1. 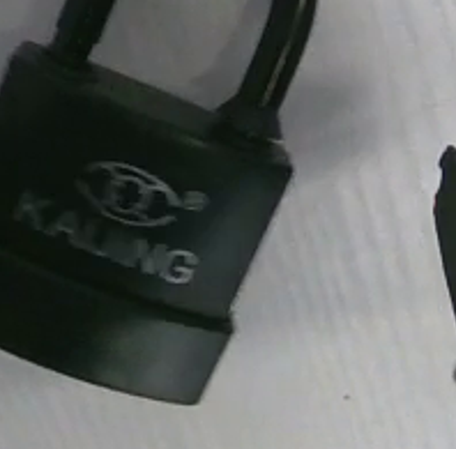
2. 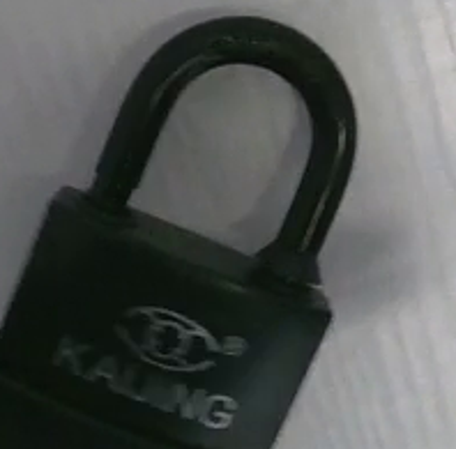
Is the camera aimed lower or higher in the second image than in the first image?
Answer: higher
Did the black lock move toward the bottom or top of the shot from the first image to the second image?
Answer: bottom
